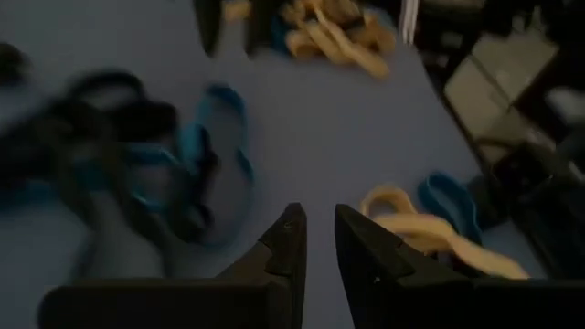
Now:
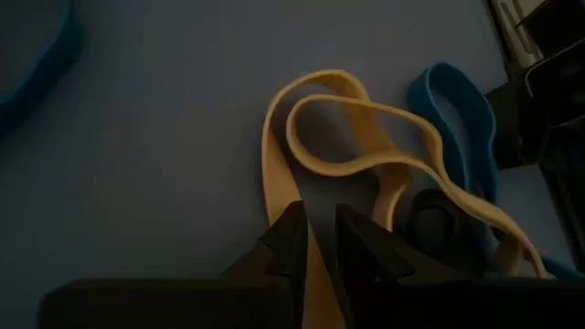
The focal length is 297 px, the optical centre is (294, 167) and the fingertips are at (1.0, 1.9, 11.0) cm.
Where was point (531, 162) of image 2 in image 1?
[504, 220]
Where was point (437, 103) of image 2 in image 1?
[435, 194]
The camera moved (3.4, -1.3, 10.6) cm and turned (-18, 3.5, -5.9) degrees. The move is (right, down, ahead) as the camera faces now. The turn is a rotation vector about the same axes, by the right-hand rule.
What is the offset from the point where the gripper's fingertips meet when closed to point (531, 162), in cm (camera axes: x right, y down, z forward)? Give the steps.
Match in image 1: (504, 220)
Lens distortion: small
With the camera's turn undone = (504, 220) rotated by (18, -3.5, 5.9) degrees = (473, 145)
Parallax in x = 473 - 531 = -58 px
Pixels from centre = 473 - 294 = 179 px
Depth = (focal length × move right - pixels from centre × move ahead) / parallax = (297 × 3.4 - 179 × 10.6) / (-58) = (1009.8 - 1897.4) / (-58) = -887.6 / (-58) = 15.3 cm
Right of the camera ≈ 12.4 cm
Down from the camera ≈ -0.3 cm
Offset = (right, down, depth) - fingertips = (12.4, -0.3, 15.3) - (1.0, 1.9, 11.0) = (11.4, -2.2, 4.3) cm
If I closed now, would that point be between the fingertips? no
